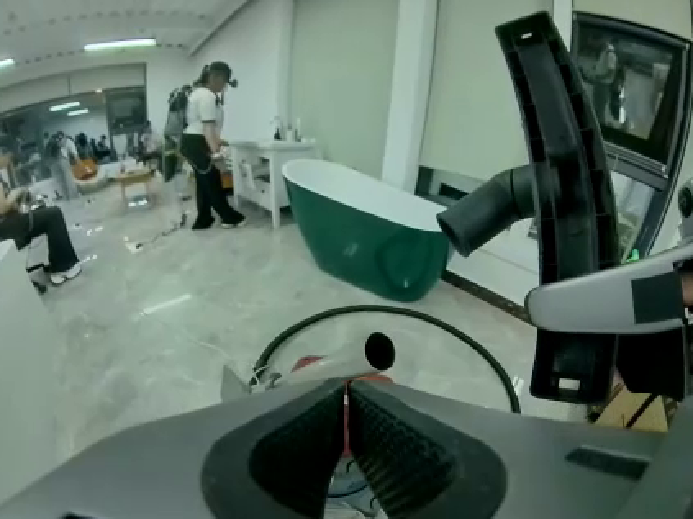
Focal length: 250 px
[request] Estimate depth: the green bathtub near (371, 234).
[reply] 1.316 meters.
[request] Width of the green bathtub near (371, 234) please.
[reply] Somewhere near 1.023 meters.
